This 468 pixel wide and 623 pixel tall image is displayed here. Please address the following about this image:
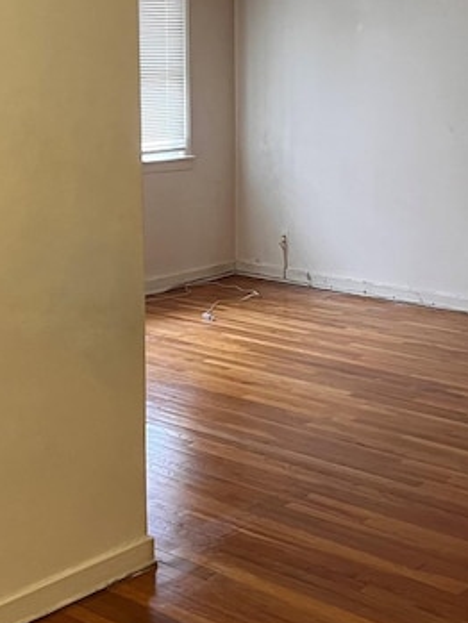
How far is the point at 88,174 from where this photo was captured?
3.09 m

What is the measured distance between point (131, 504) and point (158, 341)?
9.00ft

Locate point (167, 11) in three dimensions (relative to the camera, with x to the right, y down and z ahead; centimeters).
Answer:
(-44, -195, 702)

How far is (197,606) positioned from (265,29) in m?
4.91

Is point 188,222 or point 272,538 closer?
point 272,538

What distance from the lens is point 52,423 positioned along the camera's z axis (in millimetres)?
3130

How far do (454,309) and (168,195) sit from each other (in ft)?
6.54

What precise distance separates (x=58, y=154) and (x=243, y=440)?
192 cm

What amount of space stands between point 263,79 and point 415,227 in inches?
59.7

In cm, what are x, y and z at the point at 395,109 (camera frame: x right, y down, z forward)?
(101, -126, 676)

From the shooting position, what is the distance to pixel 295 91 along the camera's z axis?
285 inches

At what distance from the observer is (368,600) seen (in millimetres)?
3280

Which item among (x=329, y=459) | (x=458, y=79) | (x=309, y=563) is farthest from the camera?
(x=458, y=79)

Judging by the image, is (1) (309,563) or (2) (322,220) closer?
(1) (309,563)

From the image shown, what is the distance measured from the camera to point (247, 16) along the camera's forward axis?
7.37 m

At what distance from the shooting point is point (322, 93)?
708 centimetres

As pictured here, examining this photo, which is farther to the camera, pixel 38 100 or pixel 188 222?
pixel 188 222

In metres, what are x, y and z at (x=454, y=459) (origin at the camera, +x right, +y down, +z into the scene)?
(0.87, 0.58, 4.37)

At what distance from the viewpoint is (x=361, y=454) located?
4422mm

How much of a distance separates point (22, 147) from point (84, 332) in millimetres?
577

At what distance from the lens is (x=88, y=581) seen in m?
3.31

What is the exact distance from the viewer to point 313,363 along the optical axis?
18.6 ft

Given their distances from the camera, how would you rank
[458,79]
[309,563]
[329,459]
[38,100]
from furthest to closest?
[458,79] → [329,459] → [309,563] → [38,100]
